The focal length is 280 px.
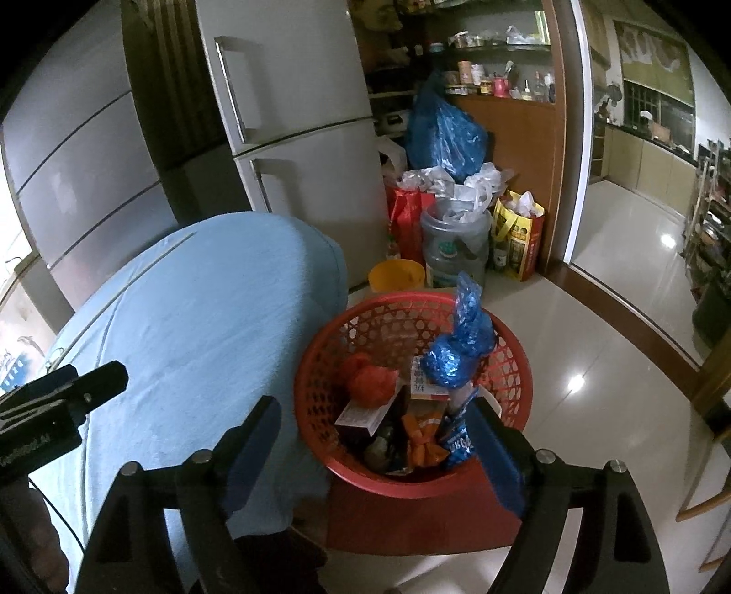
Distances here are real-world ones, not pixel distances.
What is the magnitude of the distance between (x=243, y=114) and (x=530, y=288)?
129.7cm

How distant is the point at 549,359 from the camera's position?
85.1cm

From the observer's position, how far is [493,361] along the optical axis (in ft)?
1.010

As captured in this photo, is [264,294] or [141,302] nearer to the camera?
[264,294]

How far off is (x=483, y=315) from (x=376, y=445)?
0.185 meters

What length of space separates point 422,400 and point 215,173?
148.4cm

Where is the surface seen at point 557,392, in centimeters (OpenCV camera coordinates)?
(62.2, 23.8, 75.8)

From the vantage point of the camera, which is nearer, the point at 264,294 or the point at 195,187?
the point at 264,294

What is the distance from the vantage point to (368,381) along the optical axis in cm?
30.8

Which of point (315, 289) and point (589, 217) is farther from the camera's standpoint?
point (589, 217)

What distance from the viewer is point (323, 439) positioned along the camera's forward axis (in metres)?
0.256

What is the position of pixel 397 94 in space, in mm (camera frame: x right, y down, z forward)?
(144, -1144, 1080)

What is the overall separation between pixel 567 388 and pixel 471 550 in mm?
761

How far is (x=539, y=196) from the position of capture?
960 millimetres

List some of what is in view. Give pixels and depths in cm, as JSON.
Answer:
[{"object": "orange wrapper", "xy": [423, 439], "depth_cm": 30.3}, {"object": "knotted blue plastic bag", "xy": [462, 338], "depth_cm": 30.1}, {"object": "crumpled red bag", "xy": [370, 382], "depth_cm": 30.7}, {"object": "red plastic basket", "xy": [366, 315], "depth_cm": 35.6}, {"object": "small box", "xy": [361, 418], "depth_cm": 30.5}, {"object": "blue packet", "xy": [457, 443], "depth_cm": 27.7}]

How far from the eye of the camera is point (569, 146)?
72.7 centimetres

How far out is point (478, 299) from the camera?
0.280 metres

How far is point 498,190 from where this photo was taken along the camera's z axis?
1.042 meters
